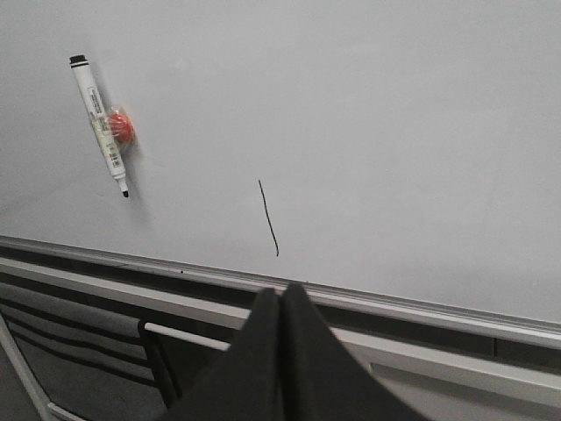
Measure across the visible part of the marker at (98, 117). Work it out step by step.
Real size ≈ 13.6 cm
Opposite edges: (76, 55), (126, 196)
Size in pixels = sqrt((126 - 76)^2 + (196 - 55)^2) = 150 px
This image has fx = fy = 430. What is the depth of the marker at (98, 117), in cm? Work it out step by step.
Distance = focal length * real size / size in pixels = 430 * 13.6 / 150 = 39.0 cm
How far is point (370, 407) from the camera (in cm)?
6.2
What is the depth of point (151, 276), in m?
0.526
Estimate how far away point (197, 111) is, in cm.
36.7
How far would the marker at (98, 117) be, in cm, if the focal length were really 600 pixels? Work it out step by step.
Distance = focal length * real size / size in pixels = 600 * 13.6 / 150 = 54.4 cm
